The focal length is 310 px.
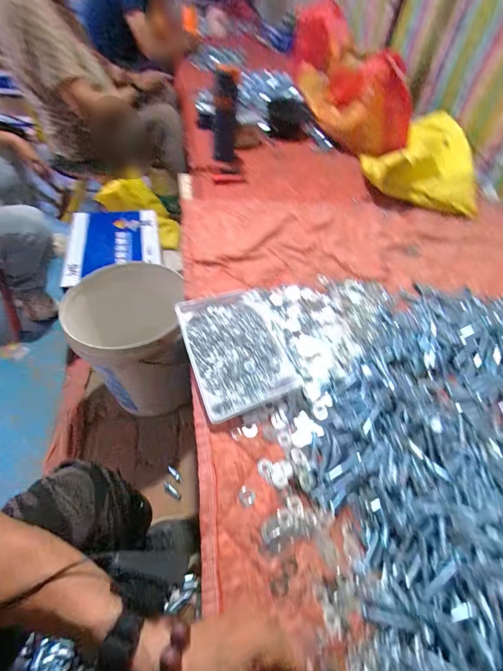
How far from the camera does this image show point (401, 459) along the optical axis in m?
0.416

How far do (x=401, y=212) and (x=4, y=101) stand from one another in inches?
51.44

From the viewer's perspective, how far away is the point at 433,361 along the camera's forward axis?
1.763 feet

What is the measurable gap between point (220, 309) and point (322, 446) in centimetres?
29.6

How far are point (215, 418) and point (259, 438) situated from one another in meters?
0.072

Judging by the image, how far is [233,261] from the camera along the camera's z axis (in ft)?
2.251

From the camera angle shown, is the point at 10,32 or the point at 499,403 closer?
the point at 499,403

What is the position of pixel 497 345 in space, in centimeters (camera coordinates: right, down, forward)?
(42.9, 1.8, 54.2)

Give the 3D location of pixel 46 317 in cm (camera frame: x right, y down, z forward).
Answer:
(-68.1, -5.9, 103.0)

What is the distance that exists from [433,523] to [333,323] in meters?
0.327

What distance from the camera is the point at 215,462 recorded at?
441 millimetres

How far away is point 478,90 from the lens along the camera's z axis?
2.999 feet

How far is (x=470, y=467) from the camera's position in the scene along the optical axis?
428 mm

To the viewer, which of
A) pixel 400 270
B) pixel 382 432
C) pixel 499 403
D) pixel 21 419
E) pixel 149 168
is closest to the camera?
pixel 382 432

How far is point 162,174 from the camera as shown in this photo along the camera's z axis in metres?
1.209

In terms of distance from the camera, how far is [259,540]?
387mm

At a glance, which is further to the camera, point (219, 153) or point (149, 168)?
point (149, 168)

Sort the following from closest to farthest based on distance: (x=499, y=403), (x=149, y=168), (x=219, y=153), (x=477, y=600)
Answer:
(x=477, y=600), (x=499, y=403), (x=219, y=153), (x=149, y=168)

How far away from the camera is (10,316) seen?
3.388ft

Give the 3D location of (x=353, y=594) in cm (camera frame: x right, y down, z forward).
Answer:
(11.8, 29.9, 35.8)

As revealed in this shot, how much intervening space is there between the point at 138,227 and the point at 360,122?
0.798 m

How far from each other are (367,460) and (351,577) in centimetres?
13.5

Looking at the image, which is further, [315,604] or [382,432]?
[382,432]
